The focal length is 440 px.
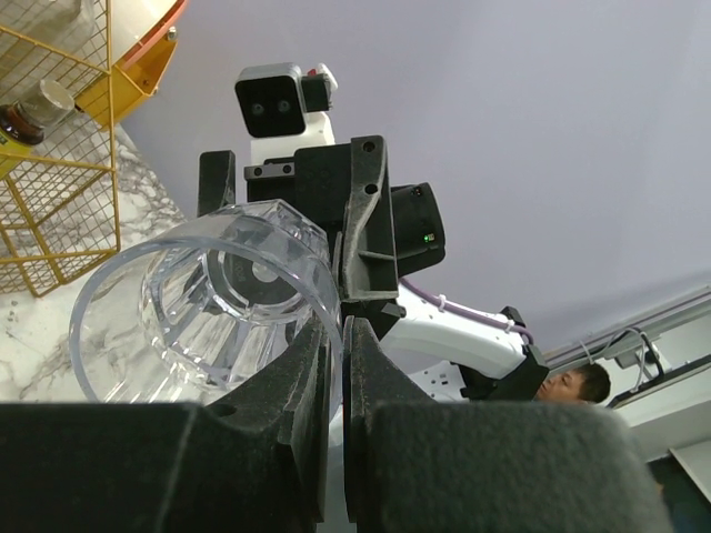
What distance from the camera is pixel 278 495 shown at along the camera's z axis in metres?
0.060

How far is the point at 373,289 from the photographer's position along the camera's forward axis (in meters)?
0.249

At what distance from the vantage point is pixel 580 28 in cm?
64.1

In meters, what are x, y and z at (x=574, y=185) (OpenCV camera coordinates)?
(0.361, -0.144, 0.723)

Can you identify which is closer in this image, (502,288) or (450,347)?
(450,347)

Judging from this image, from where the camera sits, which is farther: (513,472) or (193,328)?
(193,328)

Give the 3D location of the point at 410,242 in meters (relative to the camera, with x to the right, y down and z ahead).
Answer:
(0.041, -0.023, 0.349)

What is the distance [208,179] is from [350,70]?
51.2 centimetres

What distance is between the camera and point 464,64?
0.677 m

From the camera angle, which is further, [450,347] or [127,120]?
[127,120]

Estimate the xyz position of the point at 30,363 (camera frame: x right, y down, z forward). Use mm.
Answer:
(-324, 90, 424)

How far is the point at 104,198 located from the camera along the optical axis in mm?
625

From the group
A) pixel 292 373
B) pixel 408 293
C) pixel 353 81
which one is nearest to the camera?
pixel 292 373

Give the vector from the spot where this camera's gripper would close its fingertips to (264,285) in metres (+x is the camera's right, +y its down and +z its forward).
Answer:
(-0.033, -0.013, 0.036)

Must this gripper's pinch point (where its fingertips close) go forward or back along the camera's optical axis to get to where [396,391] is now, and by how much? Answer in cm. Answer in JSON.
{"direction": "back", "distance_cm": 6.7}

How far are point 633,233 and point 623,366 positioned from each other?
0.780 feet

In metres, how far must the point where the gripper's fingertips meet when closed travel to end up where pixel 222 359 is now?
0.053

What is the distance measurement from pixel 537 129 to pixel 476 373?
416 millimetres

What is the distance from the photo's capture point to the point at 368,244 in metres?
0.260

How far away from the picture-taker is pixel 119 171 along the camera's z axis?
0.679m

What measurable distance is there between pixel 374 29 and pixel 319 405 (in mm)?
710

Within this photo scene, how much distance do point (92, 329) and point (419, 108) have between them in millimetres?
665

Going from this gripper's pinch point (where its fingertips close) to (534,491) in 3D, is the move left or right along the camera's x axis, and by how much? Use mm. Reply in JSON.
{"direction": "right", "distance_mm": 19}

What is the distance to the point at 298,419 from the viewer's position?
67 mm

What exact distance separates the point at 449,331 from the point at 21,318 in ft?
1.426

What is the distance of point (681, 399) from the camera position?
2504 millimetres

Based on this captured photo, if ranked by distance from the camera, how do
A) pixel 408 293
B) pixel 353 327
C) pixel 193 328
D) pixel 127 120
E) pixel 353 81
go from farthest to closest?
pixel 127 120, pixel 353 81, pixel 408 293, pixel 193 328, pixel 353 327
